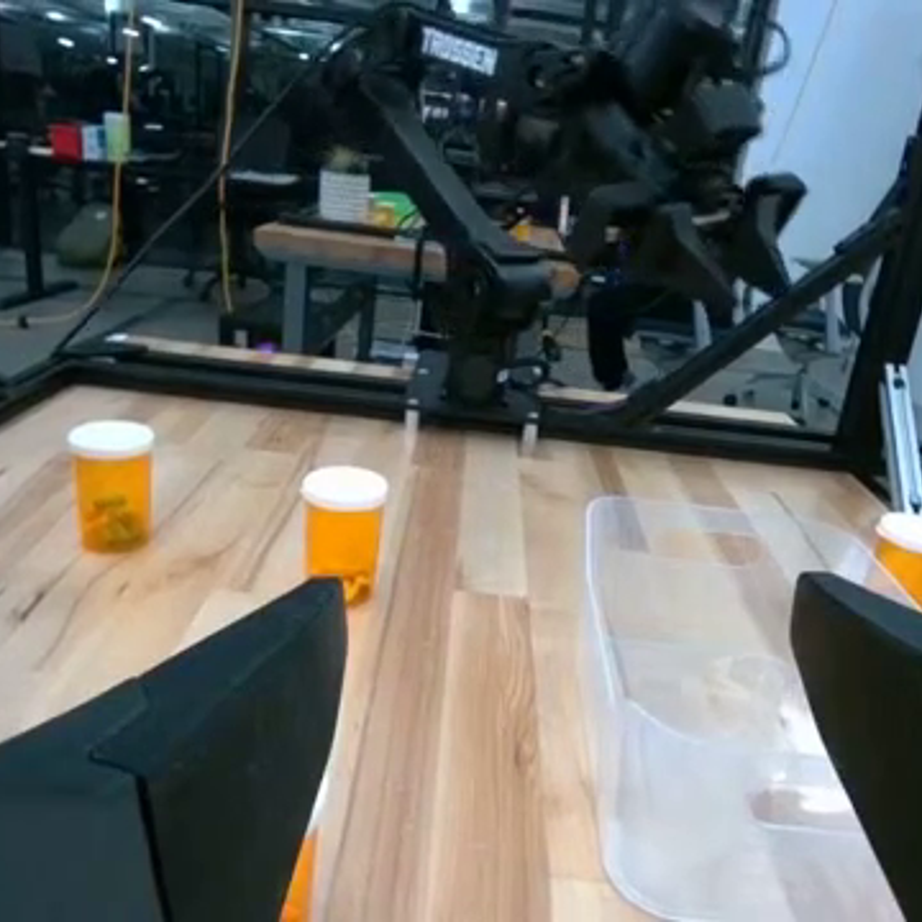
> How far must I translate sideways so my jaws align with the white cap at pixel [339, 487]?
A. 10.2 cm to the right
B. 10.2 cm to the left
B.
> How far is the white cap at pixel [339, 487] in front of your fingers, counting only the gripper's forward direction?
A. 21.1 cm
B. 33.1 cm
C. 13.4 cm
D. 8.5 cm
B.
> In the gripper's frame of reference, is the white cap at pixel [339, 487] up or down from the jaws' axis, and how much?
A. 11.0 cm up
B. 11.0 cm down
B.
